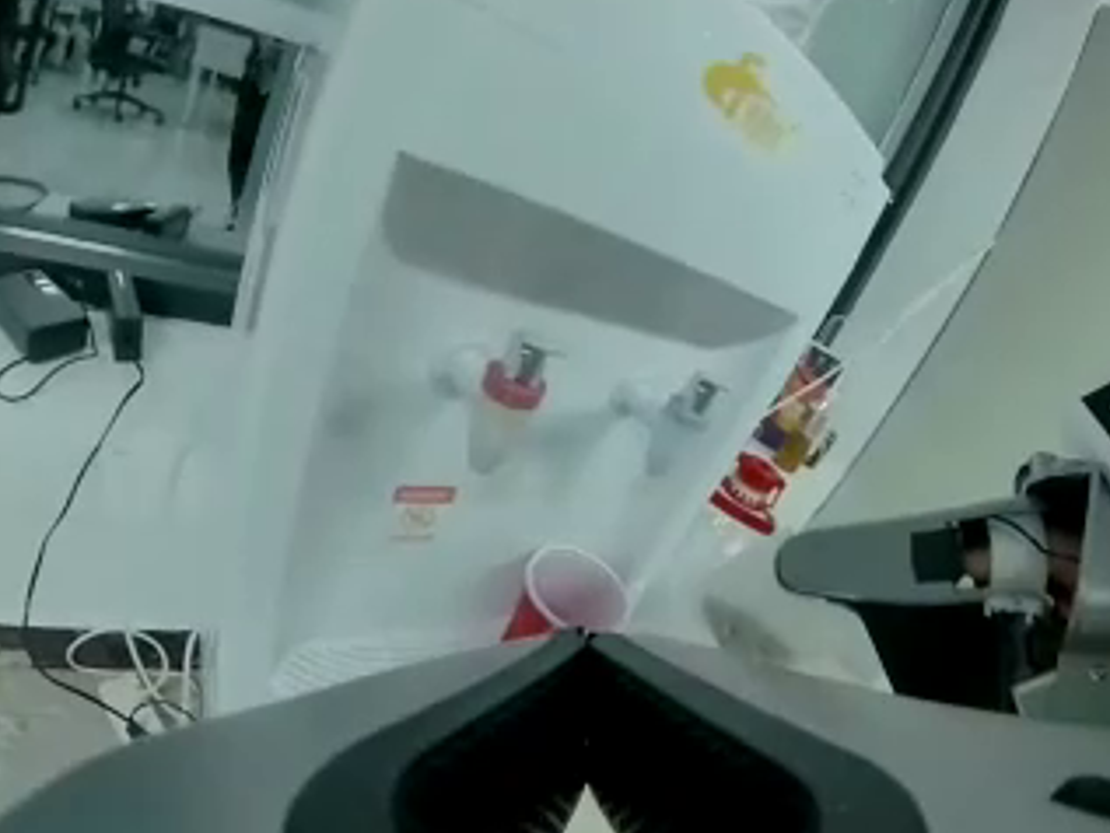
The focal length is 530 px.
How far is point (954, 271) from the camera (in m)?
1.159
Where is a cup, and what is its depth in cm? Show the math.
Position in the image: (569, 593)
Endpoints: (523, 593), (625, 593)
Size in the image = 625 - 523 = 102 px
Real size ~ 7.1 cm
Depth = focal length * real size / size in the image = 530 * 7.1 / 102 = 36.9 cm
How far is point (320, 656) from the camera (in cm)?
28.3
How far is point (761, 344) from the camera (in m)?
0.320
